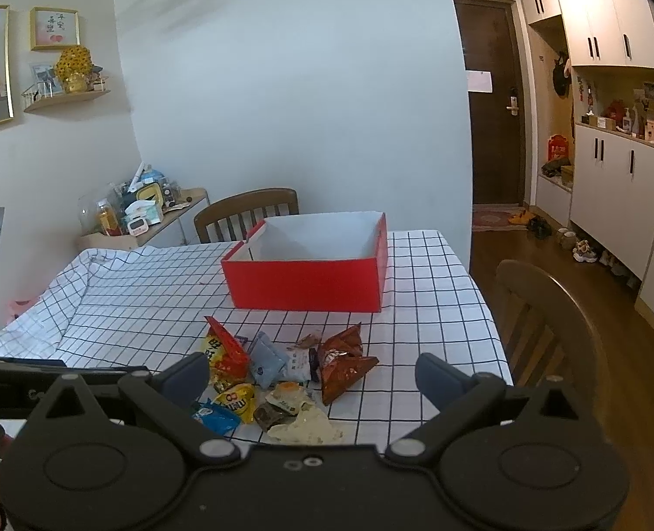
* **nearest pick (the point at (x=583, y=202), the point at (x=387, y=197)):** The point at (x=387, y=197).
* **point-to-point distance the point at (x=387, y=197)–the point at (x=487, y=68):** 2.04 m.
* **closer: the point at (x=158, y=359) or the point at (x=488, y=104):** The point at (x=158, y=359).
* **estimated depth of the point at (x=480, y=133):** 2.54 m.
* **farthest of the point at (x=487, y=68) and the point at (x=258, y=345):** The point at (x=487, y=68).
* **Distance (the point at (x=583, y=202), the point at (x=480, y=133)):** 1.14 m.
